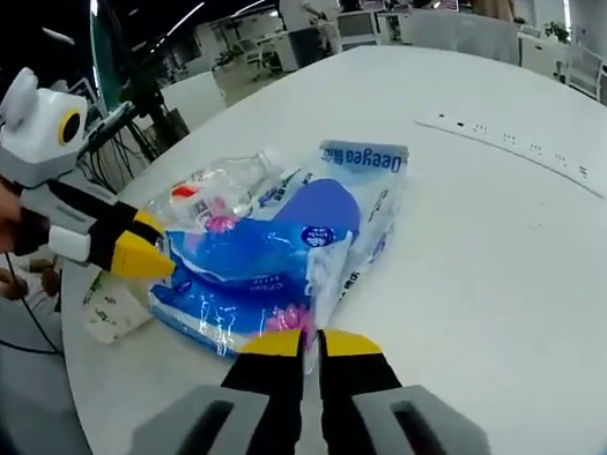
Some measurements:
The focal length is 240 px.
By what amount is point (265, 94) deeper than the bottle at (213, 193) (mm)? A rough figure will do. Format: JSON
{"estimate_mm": 324}

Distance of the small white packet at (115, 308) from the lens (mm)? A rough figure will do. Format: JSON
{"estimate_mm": 149}

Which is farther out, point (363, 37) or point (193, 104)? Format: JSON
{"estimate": "point (363, 37)"}

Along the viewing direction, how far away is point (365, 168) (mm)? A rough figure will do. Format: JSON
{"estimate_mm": 221}

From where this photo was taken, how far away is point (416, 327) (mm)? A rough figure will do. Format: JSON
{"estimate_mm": 134}

